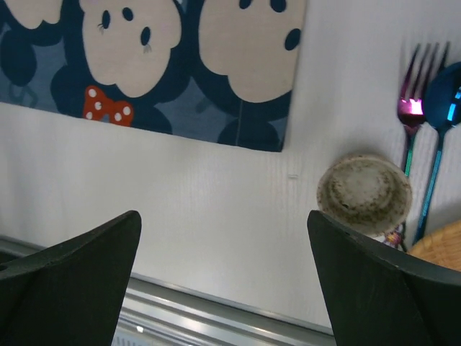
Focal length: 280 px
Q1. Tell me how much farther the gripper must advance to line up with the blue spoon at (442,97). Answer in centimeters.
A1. 10.0 cm

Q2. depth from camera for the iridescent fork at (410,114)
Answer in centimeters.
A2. 23.3 cm

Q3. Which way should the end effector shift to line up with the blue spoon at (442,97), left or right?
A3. right

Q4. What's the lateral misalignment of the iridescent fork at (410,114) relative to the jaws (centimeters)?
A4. right: 15.5 cm

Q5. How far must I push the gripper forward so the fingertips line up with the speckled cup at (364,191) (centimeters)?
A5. 7.6 cm

